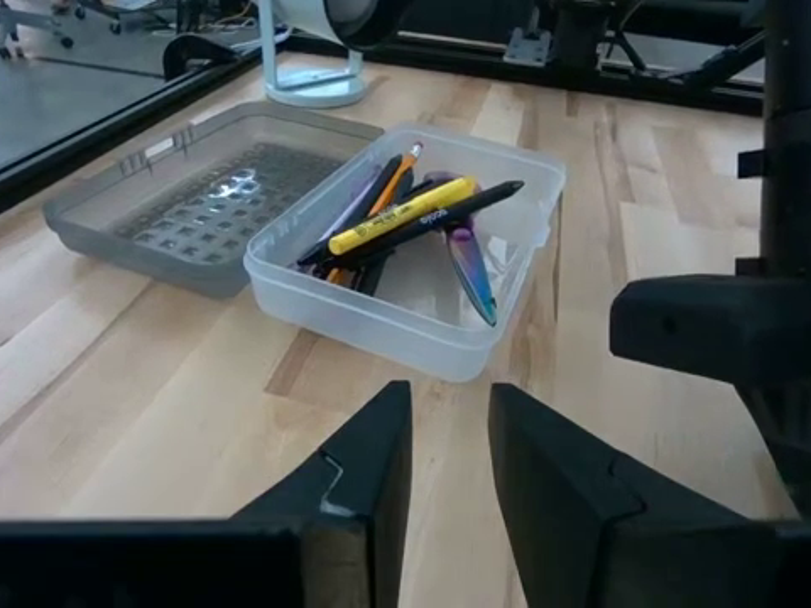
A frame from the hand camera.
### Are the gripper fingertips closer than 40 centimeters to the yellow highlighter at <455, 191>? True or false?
True

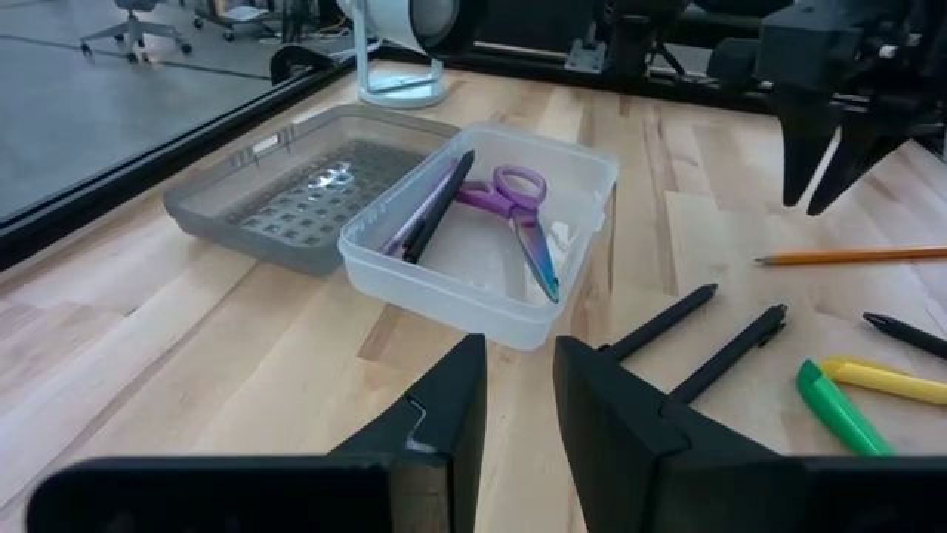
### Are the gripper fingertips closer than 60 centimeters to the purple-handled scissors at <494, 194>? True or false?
True

